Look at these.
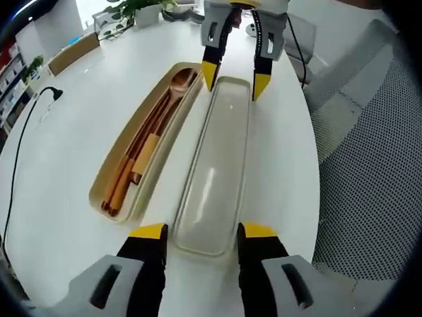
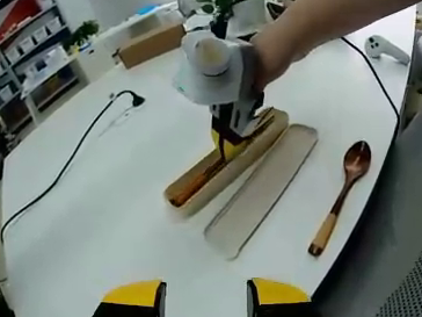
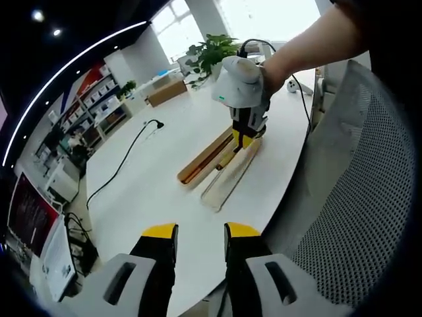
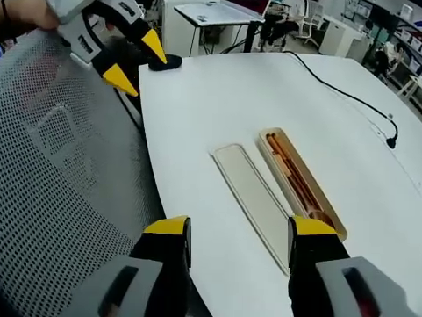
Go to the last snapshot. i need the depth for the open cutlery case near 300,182 Its depth is about 27.4 cm.
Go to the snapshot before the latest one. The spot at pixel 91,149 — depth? 306.4 cm, roughly.
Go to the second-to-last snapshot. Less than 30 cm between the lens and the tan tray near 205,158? no
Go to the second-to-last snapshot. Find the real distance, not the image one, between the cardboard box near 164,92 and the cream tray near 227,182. I get 88.0 cm.
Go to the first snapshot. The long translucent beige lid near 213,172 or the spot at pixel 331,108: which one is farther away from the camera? I'd go with the spot at pixel 331,108.
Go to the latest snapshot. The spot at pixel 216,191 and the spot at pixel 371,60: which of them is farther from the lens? The spot at pixel 371,60 is more distant.
